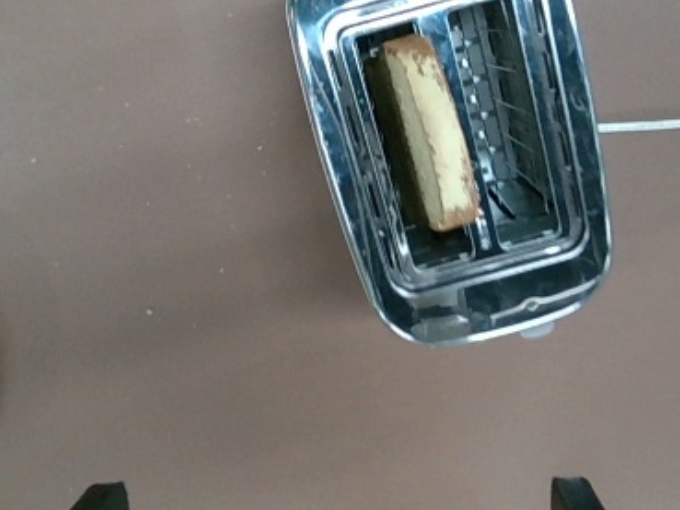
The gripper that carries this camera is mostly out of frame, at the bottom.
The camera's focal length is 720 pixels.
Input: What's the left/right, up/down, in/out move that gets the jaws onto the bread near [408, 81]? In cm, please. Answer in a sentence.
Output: Move the gripper 2.2 centimetres right, 11.2 centimetres up and 21.0 centimetres forward.
